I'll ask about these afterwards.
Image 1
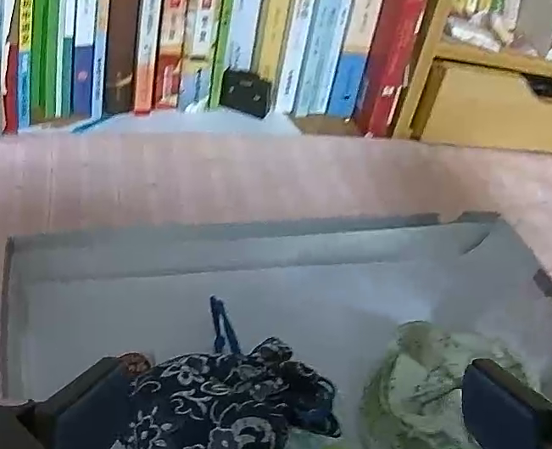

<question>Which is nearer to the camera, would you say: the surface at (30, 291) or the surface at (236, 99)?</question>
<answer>The surface at (30, 291)</answer>
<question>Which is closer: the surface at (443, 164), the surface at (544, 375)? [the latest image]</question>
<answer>The surface at (544, 375)</answer>
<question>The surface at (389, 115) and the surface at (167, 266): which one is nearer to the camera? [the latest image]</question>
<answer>The surface at (167, 266)</answer>
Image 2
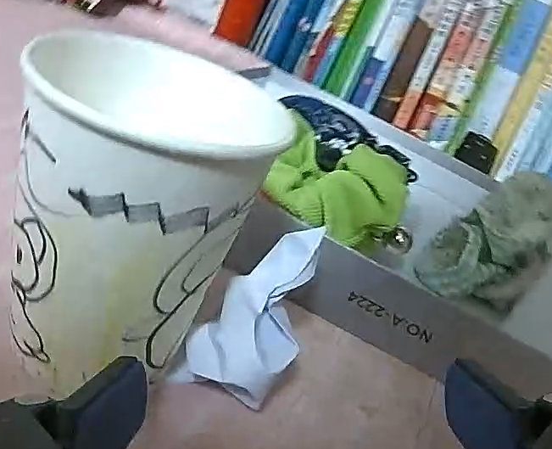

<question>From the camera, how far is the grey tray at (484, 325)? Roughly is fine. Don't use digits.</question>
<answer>Two hundred twenty-eight millimetres</answer>
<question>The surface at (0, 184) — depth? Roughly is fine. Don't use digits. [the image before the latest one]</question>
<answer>Three hundred sixty-eight millimetres</answer>
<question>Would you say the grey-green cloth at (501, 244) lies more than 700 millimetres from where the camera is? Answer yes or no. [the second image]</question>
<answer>No</answer>
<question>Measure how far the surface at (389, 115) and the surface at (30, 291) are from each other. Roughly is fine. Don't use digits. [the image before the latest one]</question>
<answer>Three hundred six millimetres</answer>
